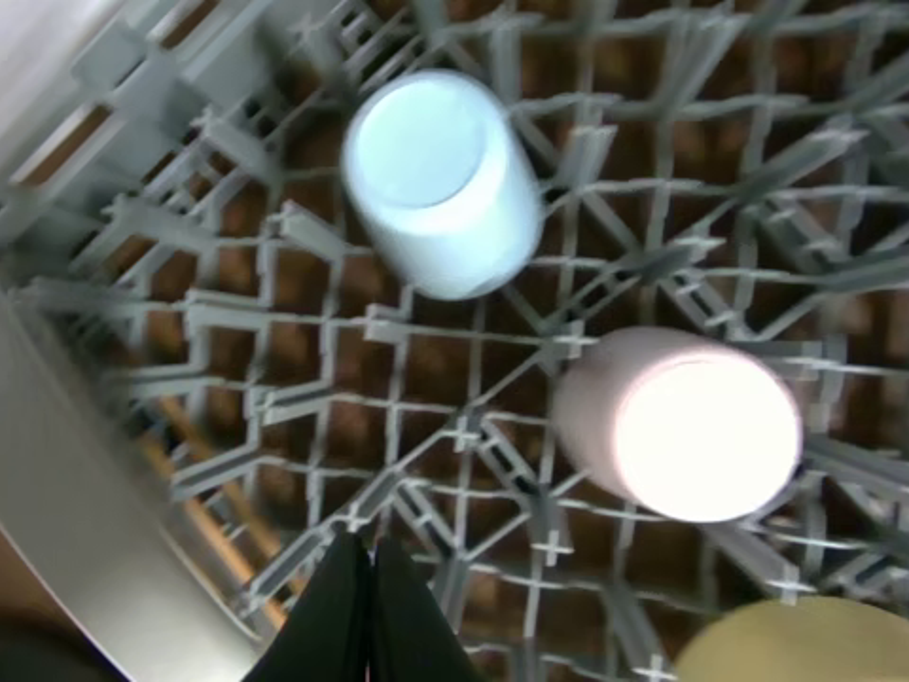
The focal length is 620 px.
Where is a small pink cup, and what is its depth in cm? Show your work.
Position in the image: (677, 415)
Edges: (643, 504), (713, 342)
Span in pixels = sqrt((713 - 643)**2 + (504 - 342)**2) = 176 px
Real span ~ 5.7 cm
Depth = focal length * real span / span in pixels = 620 * 5.7 / 176 = 20.1 cm
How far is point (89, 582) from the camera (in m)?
0.202
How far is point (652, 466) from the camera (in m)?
0.196
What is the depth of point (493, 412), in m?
0.300
